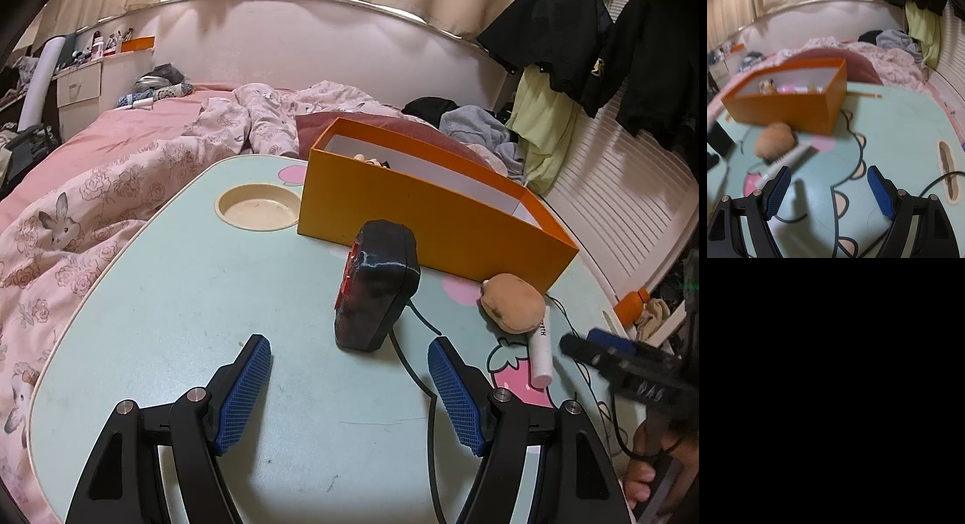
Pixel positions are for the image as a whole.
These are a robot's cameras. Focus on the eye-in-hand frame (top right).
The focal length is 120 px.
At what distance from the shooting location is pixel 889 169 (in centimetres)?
12.7

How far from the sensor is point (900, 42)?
2.254ft

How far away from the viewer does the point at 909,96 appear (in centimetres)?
22.8

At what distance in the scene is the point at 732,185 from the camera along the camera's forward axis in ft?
0.365

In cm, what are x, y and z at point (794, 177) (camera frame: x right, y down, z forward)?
(-4.7, 5.5, 12.5)

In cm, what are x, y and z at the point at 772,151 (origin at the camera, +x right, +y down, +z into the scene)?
(-7.2, 2.6, 12.4)

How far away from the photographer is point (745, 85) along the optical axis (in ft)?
0.734

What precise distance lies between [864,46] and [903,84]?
0.583 meters

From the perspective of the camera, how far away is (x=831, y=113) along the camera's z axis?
146mm

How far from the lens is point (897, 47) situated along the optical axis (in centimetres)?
72.4

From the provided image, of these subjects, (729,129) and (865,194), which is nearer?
(865,194)

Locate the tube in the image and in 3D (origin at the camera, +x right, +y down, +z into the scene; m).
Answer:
(787,160), at (-0.053, 0.035, 0.123)

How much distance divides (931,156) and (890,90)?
16.6cm

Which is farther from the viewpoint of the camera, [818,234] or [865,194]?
[865,194]

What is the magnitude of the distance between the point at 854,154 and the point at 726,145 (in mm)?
218

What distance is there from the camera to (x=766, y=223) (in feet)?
0.144

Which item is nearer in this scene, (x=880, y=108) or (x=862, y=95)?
(x=880, y=108)

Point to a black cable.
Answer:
(956,172)

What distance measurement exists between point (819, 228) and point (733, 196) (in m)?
0.123
